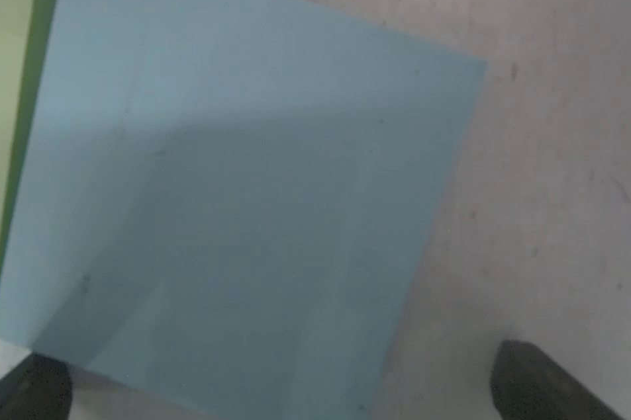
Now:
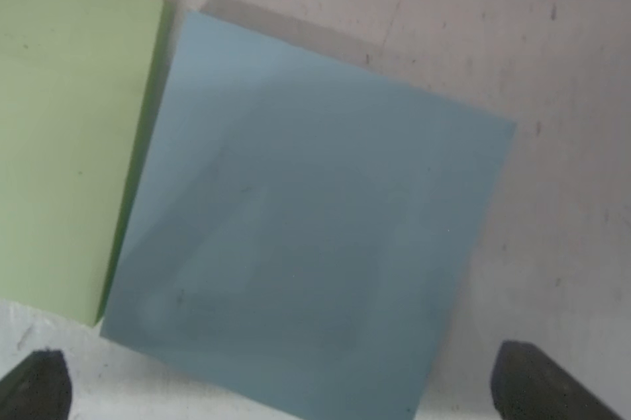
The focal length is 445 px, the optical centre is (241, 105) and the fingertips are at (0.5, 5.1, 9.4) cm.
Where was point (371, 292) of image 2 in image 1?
[316, 272]
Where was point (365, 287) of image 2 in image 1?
[309, 266]
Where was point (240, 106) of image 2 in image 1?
[149, 49]
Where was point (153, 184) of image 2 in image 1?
[46, 148]
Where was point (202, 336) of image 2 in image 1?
[115, 331]
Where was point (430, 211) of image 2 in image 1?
[384, 173]
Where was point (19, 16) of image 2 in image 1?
out of view
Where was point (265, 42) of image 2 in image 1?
out of view
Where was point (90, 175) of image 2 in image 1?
out of view
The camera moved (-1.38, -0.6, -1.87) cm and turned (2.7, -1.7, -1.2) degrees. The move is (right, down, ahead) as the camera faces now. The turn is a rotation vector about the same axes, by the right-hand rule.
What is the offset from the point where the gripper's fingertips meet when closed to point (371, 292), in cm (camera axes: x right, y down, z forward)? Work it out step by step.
In image 1: (316, 272)
Lens distortion: small
With the camera's turn undone = (316, 272) rotated by (-2.7, 1.7, 1.2) degrees = (327, 299)
Parallax in x = 327 - 371 = -44 px
Pixels from centre = 327 - 241 = 86 px
Depth = (focal length * move right - pixels from centre * move ahead) / parallax = (445 * (-1.38) - 86 * (-1.87)) / (-44) = (-614.1 - (-160.82)) / (-44) = -453.28 / (-44) = 10.3 cm
Right of the camera ~ 3.0 cm
Down from the camera ~ 4.0 cm
Offset = (right, down, depth) - fingertips = (3.0, 4.0, 10.3) - (0.5, 5.1, 9.4) = (2.5, -1.1, 0.9) cm
Between the fingers? maybe
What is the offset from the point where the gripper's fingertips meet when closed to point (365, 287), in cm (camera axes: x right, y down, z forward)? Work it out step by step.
In image 1: (309, 266)
Lens distortion: small
With the camera's turn undone = (309, 266) rotated by (-2.7, 1.7, 1.2) degrees = (320, 293)
Parallax in x = 320 - 365 = -45 px
Pixels from centre = 320 - 241 = 79 px
Depth = (focal length * move right - pixels from centre * move ahead) / parallax = (445 * (-1.38) - 79 * (-1.87)) / (-45) = (-614.1 - (-147.73)) / (-45) = -466.37 / (-45) = 10.4 cm
Right of the camera ~ 2.9 cm
Down from the camera ~ 4.0 cm
Offset = (right, down, depth) - fingertips = (2.9, 4.0, 10.4) - (0.5, 5.1, 9.4) = (2.4, -1.1, 1.0) cm
Between the fingers? maybe
